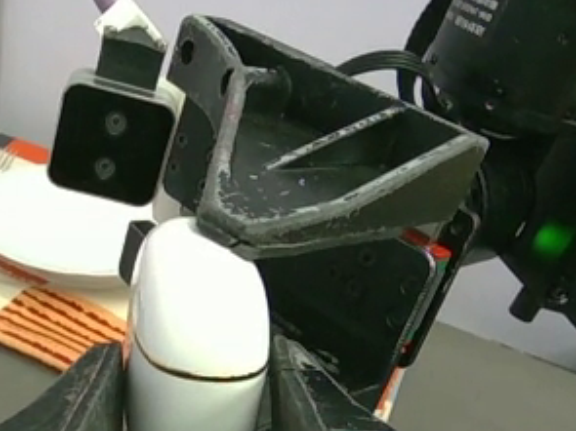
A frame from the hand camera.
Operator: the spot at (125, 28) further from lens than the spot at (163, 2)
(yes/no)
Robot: No.
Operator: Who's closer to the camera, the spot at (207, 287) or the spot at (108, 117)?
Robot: The spot at (207, 287).
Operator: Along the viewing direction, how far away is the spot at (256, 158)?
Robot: 17.4 cm.
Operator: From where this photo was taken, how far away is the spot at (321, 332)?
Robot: 21.8 cm.
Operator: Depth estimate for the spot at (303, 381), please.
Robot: 12.0 cm.
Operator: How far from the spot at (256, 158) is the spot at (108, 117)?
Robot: 11.5 cm.
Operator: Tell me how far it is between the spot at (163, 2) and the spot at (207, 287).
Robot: 70.5 cm.
